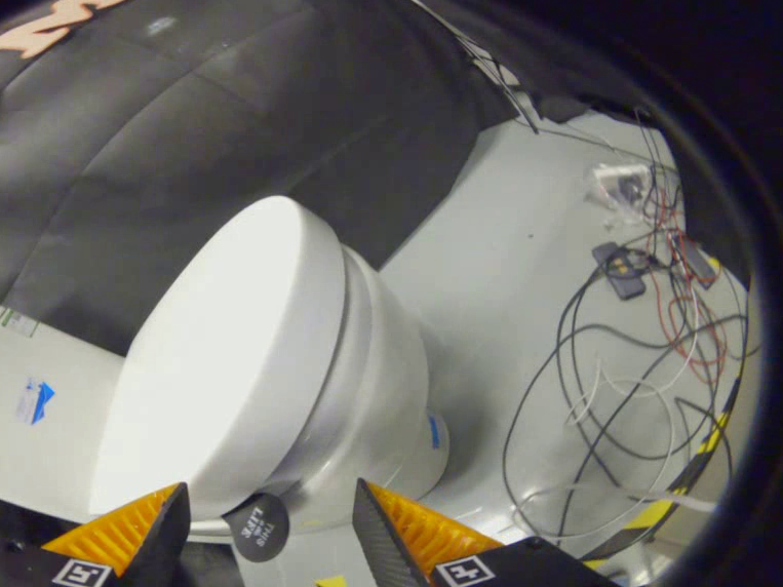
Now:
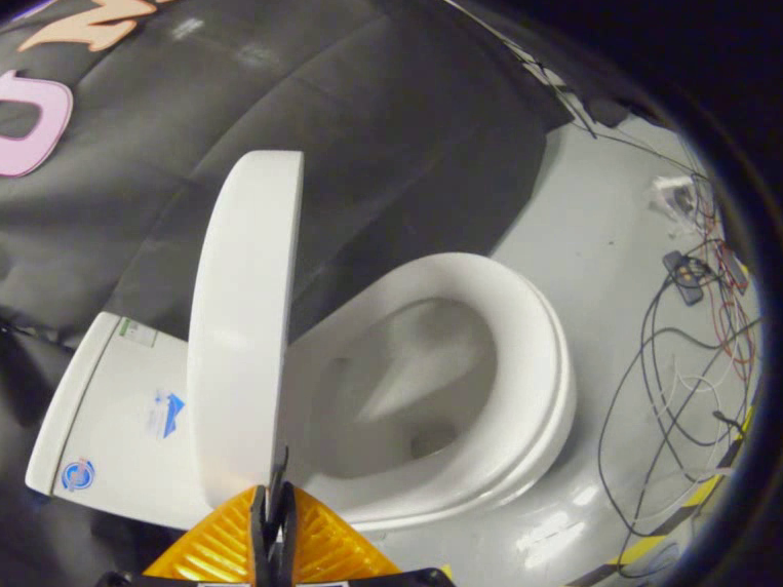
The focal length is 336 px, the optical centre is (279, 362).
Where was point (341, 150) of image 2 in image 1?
[232, 143]
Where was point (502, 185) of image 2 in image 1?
[411, 180]
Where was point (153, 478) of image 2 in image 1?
[17, 462]
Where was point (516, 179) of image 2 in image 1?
[430, 174]
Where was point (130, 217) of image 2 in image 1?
[30, 212]
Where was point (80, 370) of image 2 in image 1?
out of view
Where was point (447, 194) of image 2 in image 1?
[345, 188]
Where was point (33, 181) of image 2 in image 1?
out of view
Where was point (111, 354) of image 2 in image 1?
out of view
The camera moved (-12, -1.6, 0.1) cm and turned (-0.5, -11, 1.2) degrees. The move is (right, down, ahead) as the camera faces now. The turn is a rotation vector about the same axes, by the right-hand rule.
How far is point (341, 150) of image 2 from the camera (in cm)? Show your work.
In image 1: (232, 143)
Lens distortion: too large to triangulate
Depth ≈ 50.4 cm
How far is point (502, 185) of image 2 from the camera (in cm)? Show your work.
In image 1: (411, 180)
Lens distortion: too large to triangulate
Depth ≈ 56.6 cm
